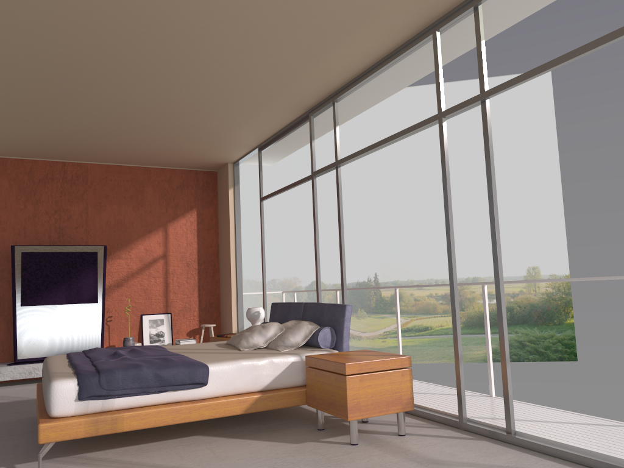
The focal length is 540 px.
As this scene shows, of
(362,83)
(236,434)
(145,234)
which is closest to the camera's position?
(236,434)

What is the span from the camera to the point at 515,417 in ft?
13.1

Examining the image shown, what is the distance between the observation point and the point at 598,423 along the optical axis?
3.73 metres

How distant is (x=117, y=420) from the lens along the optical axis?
363cm

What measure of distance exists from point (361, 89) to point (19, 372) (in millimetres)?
5581

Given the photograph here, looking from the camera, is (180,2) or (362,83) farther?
(362,83)

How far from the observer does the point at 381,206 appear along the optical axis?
25040 millimetres

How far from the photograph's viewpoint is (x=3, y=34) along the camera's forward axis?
13.8ft

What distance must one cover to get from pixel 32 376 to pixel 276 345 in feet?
13.6

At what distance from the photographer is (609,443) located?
10.7 feet

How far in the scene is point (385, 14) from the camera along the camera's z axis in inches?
164

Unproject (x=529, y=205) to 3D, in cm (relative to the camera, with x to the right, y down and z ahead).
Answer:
(950, -127, 2363)

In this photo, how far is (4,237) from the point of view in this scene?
299 inches

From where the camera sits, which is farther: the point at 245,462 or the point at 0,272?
the point at 0,272

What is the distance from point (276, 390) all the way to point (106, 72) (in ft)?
10.7

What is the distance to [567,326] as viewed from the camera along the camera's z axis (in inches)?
899

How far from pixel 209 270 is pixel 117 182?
78.6 inches

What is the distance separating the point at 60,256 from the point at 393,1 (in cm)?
579

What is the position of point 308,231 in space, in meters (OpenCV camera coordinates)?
(-0.16, -0.10, 25.69)

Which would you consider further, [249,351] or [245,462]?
[249,351]

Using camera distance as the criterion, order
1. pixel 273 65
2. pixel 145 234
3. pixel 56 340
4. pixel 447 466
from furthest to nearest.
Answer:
pixel 145 234, pixel 56 340, pixel 273 65, pixel 447 466

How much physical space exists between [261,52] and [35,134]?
3643mm

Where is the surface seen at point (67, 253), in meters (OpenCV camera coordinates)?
(-3.42, 0.28, 7.57)
